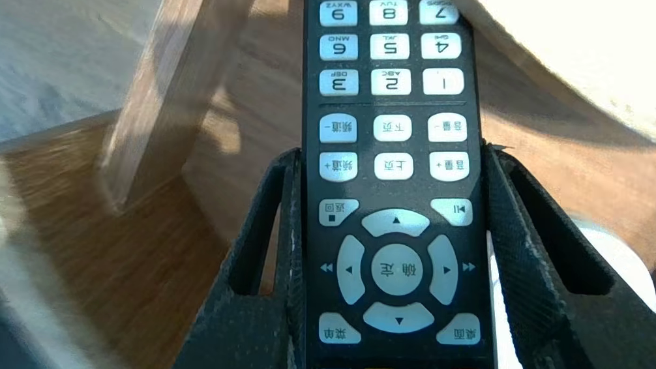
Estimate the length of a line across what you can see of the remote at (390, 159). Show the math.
Actual size ≈ 3.7 cm
Endpoints: (304, 161), (481, 158)
Size in pixels = sqrt((481 - 304)^2 + (161 - 158)^2) = 177 px
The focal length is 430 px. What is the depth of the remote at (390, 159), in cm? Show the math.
Distance = focal length * actual size / size in pixels = 430 * 3.7 / 177 = 9.0 cm
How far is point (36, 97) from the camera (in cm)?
68.8
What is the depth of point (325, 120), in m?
0.09
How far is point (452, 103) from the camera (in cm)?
9.1
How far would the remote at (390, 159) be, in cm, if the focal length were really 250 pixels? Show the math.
Distance = focal length * actual size / size in pixels = 250 * 3.7 / 177 = 5.2 cm
